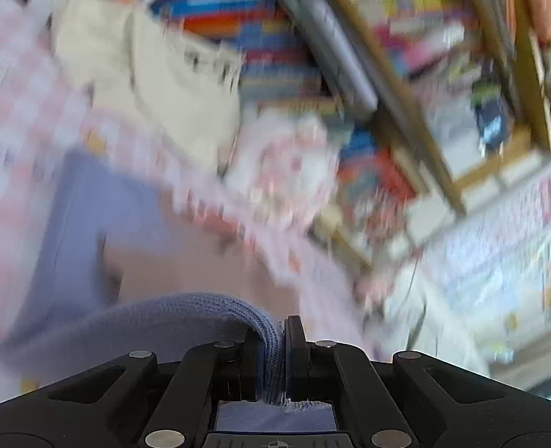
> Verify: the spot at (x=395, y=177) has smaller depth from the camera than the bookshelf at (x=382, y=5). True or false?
False.
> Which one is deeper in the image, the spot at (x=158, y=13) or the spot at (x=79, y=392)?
The spot at (x=158, y=13).
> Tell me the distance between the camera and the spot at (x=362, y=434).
6.0 cm.
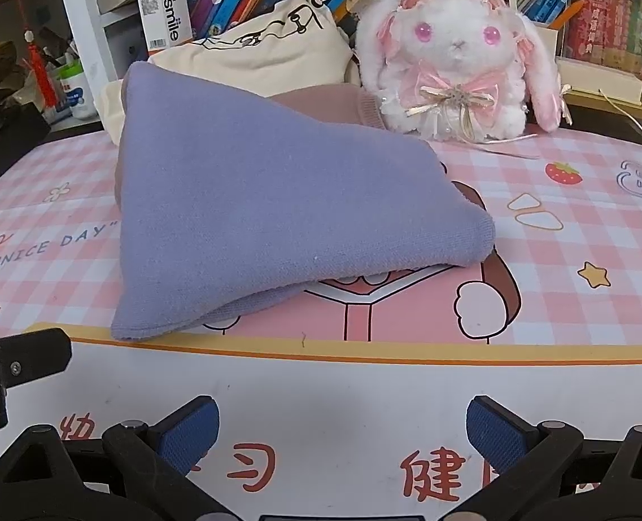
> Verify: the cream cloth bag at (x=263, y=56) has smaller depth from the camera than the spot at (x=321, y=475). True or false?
False.
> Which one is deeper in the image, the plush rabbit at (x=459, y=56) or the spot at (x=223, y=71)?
The spot at (x=223, y=71).
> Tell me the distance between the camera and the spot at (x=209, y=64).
45.0 cm.
